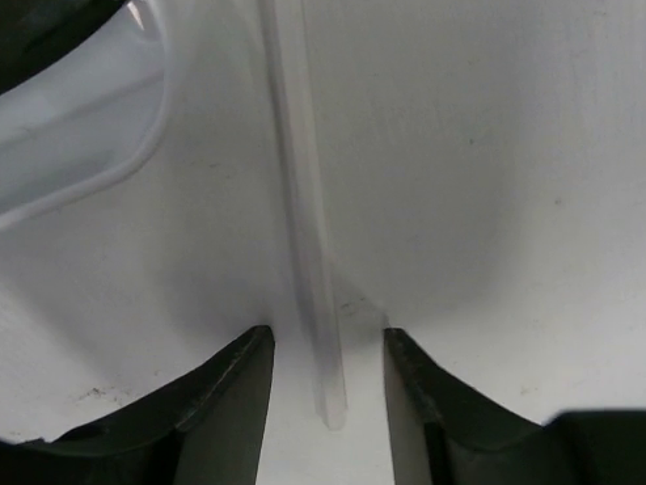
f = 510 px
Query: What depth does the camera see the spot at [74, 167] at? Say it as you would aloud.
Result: twelve centimetres
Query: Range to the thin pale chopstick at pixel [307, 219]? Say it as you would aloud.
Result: thirteen centimetres
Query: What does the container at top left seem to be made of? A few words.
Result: Translucent plastic
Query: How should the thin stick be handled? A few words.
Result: Gently, across its narrow width
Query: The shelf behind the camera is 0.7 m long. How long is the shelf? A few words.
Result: 0.7 m
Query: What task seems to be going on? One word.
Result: Grasping
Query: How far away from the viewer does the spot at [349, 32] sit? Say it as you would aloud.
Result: ten centimetres
